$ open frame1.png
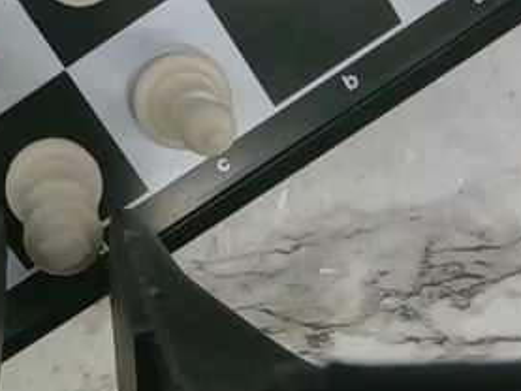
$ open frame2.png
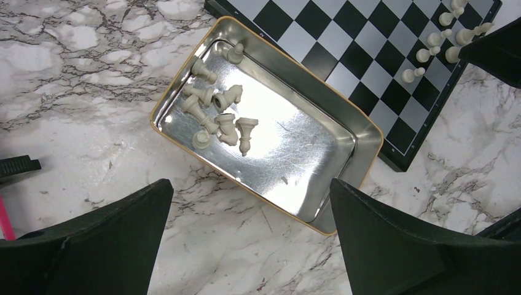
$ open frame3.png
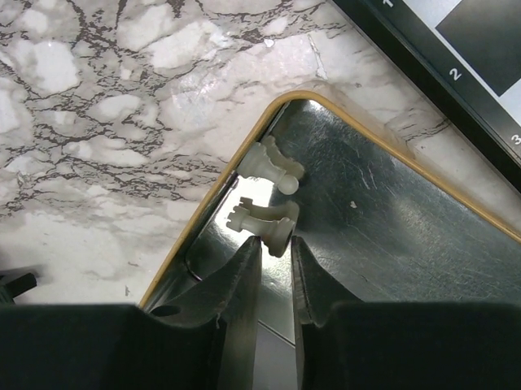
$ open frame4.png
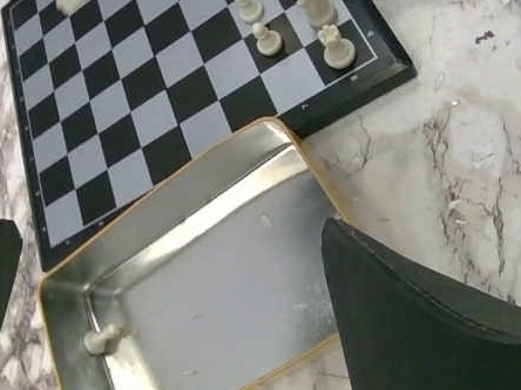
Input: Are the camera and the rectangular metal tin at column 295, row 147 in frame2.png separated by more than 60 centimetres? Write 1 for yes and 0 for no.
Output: 0
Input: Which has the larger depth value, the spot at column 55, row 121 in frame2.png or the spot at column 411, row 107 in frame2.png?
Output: the spot at column 411, row 107 in frame2.png
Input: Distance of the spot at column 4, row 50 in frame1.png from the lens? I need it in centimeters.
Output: about 15.6 centimetres
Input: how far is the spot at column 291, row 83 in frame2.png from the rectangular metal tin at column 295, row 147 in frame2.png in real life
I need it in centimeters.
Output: about 6.7 centimetres
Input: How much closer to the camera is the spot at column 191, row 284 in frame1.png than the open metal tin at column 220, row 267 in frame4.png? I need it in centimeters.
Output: 20.8 centimetres
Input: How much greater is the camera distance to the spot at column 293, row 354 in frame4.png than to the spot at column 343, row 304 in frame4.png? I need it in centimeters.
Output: about 14.9 centimetres
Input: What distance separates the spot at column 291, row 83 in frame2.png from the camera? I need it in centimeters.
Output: about 27.5 centimetres
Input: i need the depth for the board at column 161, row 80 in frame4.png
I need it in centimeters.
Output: about 35.2 centimetres
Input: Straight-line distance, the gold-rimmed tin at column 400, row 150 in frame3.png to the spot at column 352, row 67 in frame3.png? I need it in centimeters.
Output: about 3.7 centimetres
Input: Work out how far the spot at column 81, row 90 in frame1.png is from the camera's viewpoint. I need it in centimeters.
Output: about 16.3 centimetres
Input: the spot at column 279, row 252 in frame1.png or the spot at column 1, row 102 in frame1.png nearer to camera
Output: the spot at column 1, row 102 in frame1.png
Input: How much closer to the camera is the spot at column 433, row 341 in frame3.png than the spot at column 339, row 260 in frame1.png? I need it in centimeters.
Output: 17.8 centimetres
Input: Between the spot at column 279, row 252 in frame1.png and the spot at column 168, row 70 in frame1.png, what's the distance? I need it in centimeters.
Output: about 6.2 centimetres
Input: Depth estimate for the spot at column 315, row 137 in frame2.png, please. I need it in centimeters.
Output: about 29.0 centimetres
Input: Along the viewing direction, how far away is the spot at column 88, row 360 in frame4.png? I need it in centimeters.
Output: about 31.8 centimetres
